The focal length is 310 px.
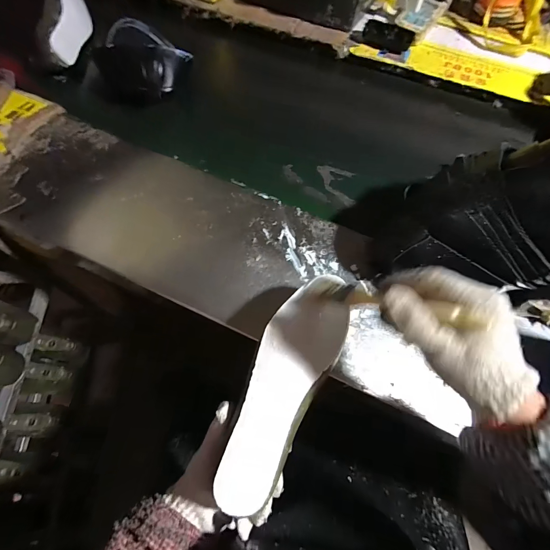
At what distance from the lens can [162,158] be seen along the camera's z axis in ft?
1.714

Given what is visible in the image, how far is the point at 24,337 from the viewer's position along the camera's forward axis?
0.542 metres

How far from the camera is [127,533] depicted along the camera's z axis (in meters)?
0.293

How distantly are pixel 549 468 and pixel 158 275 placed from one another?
0.404 meters

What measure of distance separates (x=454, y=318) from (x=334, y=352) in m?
0.132

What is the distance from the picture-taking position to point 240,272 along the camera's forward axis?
0.429 metres

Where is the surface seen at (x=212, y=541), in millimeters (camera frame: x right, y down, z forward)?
(-62, 266, 309)

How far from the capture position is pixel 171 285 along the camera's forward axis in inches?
15.67

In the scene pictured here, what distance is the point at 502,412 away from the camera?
21.6 cm

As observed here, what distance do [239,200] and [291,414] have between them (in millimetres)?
322

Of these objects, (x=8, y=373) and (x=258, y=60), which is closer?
(x=8, y=373)

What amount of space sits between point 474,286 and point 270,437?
221mm

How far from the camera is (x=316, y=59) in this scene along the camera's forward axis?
716 millimetres

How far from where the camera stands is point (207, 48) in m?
0.753

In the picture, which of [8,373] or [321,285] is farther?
[8,373]

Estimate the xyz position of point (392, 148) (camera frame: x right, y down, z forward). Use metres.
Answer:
(0.270, -0.290, 0.712)

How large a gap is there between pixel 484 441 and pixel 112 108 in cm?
81.8

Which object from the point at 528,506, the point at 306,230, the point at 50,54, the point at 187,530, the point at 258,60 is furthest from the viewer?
the point at 258,60

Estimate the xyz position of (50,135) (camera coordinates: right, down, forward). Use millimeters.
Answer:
(-384, -238, 530)

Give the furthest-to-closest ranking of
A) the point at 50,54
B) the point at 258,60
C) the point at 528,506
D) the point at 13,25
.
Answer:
1. the point at 13,25
2. the point at 258,60
3. the point at 50,54
4. the point at 528,506

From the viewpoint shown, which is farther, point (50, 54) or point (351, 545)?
point (50, 54)

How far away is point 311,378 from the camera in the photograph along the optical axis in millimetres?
313

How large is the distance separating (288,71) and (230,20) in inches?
6.84
